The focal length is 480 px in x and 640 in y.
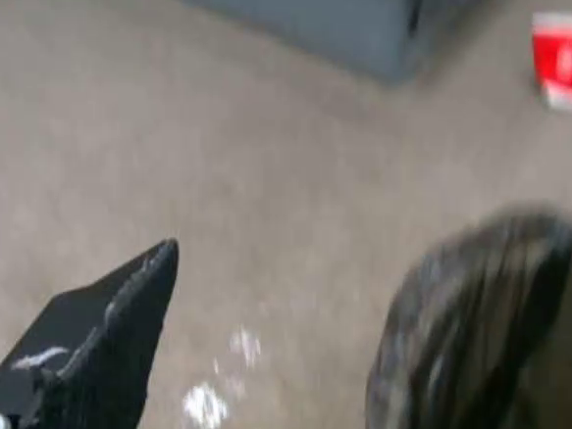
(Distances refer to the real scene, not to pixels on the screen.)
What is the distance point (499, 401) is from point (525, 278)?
10.0 cm

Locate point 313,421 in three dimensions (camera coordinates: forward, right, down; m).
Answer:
(0.528, 0.032, 0.175)

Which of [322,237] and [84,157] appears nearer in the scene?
[322,237]

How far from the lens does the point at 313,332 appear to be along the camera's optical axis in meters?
0.601

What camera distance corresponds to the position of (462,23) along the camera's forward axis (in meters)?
1.094

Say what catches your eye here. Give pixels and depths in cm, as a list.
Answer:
- trash can (479, 371): 35.0 cm

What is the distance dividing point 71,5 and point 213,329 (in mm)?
858

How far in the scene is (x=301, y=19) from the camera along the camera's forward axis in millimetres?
987

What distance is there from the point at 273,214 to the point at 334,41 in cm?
36.0

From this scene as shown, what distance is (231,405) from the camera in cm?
54.0

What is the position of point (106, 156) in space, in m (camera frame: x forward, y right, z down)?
(0.831, -0.297, -0.071)

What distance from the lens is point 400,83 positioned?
0.943 m

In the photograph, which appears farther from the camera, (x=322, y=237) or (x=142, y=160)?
(x=142, y=160)

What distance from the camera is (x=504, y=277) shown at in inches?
12.25

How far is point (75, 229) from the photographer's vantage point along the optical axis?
28.50 inches

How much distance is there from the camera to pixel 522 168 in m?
0.780

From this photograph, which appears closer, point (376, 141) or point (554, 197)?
point (554, 197)

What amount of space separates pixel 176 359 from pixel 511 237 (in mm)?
408
